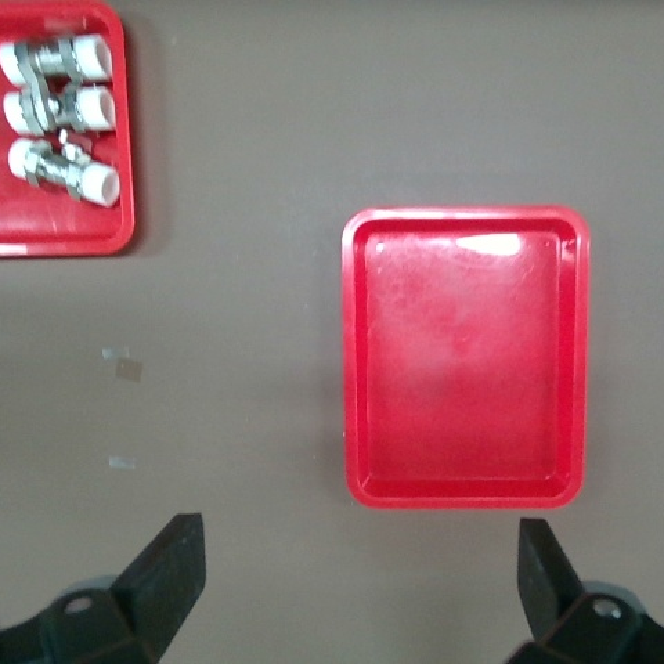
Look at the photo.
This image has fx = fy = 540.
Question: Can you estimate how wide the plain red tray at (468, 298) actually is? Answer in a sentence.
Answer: From the image, the width of the plain red tray at (468, 298) is estimated at 0.263 m.

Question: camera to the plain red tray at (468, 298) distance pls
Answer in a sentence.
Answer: In camera coordinates, the plain red tray at (468, 298) has a depth of 0.605 m.

